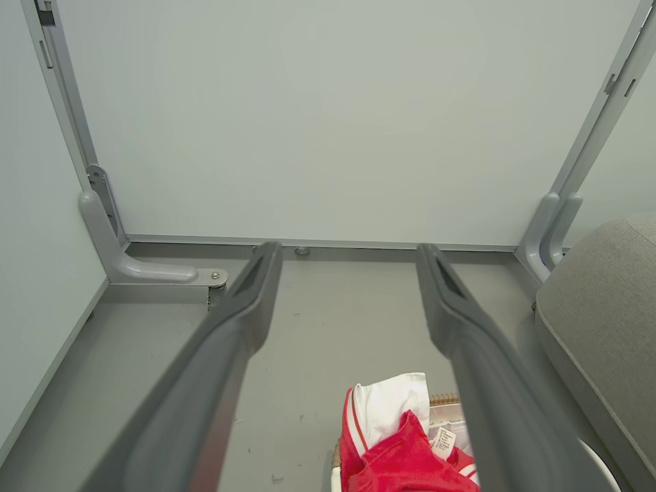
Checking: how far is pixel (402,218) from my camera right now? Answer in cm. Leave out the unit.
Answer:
80.7
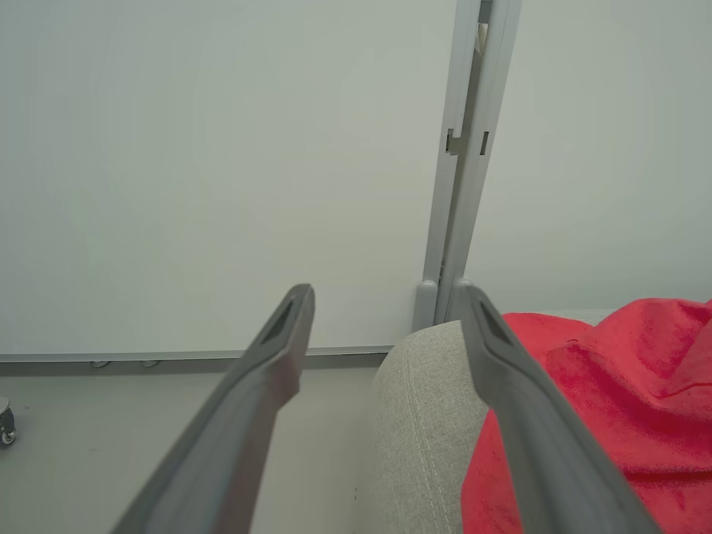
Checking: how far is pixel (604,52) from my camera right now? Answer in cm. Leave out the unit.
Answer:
53.7
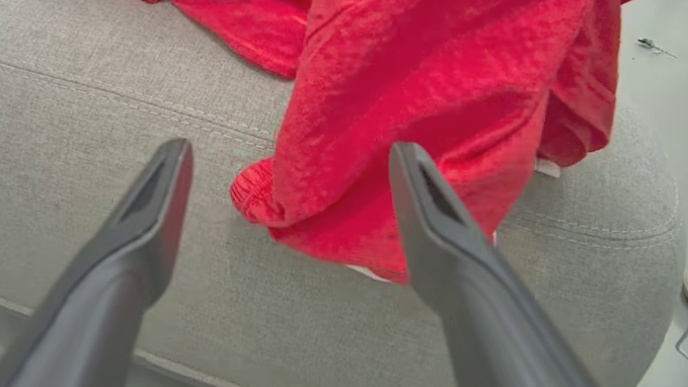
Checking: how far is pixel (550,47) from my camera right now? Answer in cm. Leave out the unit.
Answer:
18.6
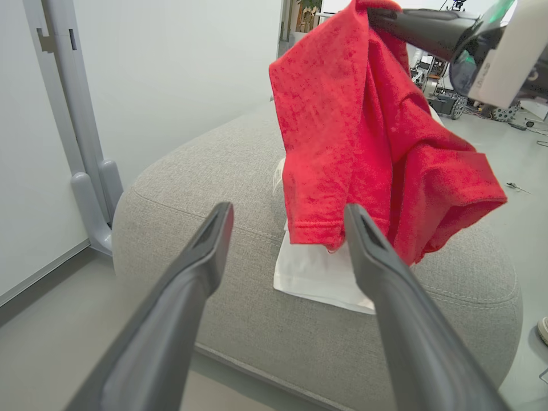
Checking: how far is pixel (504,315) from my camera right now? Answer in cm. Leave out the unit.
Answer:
26.7
